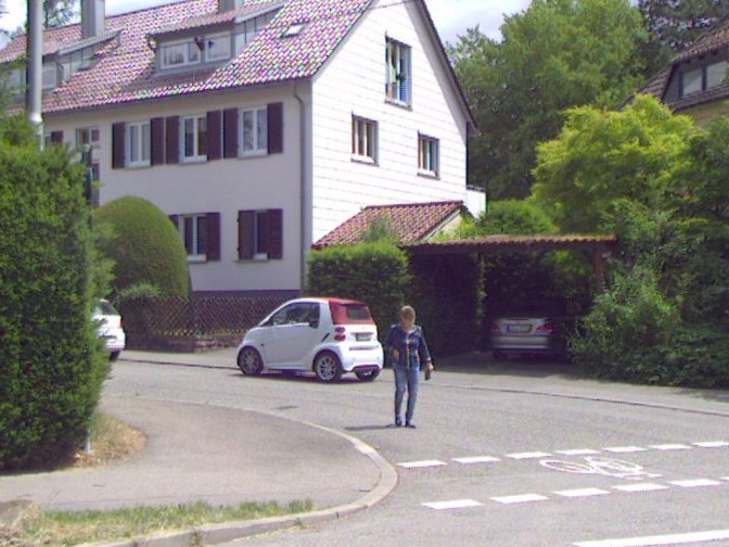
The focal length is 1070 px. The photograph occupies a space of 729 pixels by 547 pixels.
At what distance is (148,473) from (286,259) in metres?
20.3

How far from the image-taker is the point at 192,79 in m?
31.1

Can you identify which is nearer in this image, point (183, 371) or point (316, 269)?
point (183, 371)

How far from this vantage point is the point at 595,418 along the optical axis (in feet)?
47.8

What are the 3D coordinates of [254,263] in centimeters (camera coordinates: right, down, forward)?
(-318, -29, 3029)

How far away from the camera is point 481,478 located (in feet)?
32.7

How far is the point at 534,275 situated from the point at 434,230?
2812mm

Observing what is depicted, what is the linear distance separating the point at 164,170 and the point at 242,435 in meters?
21.0

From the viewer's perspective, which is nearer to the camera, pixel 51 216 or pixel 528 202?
pixel 51 216

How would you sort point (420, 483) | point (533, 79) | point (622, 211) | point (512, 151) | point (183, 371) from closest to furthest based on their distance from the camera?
point (420, 483), point (183, 371), point (622, 211), point (512, 151), point (533, 79)

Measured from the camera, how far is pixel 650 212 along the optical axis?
22.3m

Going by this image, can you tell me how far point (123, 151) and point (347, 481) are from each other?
81.9 ft

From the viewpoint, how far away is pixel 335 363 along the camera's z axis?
65.9 feet

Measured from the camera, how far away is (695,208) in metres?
23.3

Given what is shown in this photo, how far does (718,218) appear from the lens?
21.0 metres

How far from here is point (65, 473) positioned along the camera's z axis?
9622 millimetres

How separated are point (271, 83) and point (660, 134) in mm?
11033

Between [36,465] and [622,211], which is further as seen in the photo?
[622,211]

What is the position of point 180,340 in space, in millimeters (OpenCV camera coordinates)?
(-4536, 1576, 25878)

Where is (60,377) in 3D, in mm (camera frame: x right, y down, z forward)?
(-2922, 952, 10034)

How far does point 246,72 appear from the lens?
98.6 feet

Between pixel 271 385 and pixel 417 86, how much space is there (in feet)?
64.5

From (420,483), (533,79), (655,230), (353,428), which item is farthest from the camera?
(533,79)
